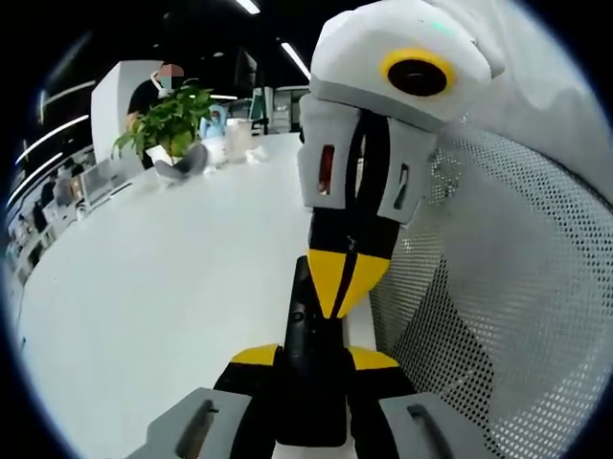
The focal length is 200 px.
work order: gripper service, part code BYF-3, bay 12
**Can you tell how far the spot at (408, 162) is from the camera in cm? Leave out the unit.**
9.5

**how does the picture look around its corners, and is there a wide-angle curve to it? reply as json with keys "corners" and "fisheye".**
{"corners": "dark", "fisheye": true}

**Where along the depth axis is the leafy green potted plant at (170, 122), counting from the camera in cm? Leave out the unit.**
38.0

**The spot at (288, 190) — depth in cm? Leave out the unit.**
35.2

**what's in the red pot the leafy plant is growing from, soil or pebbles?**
the pot is white, not red, and you can't see what's inside

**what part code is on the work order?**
BYF-3

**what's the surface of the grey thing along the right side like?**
mesh with lots of small holes

